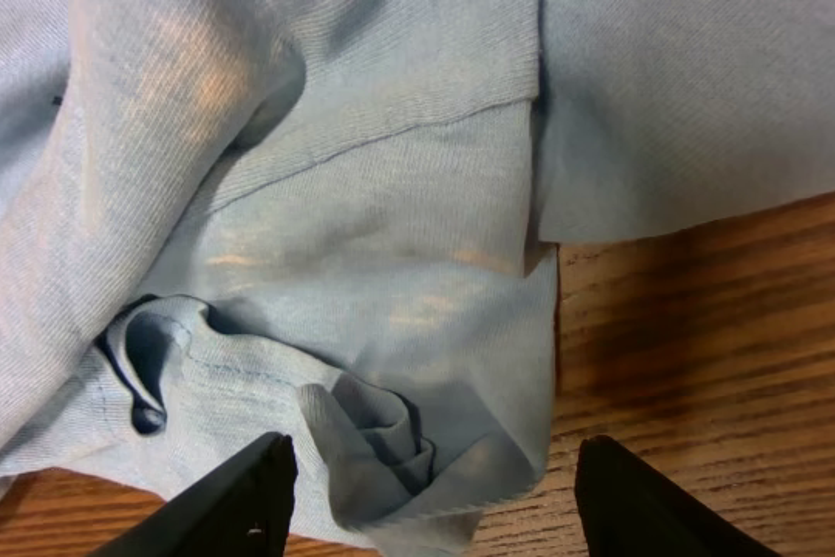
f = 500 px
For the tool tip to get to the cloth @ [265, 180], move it 3.2 cm left, 4.8 cm up and 2.1 cm forward.
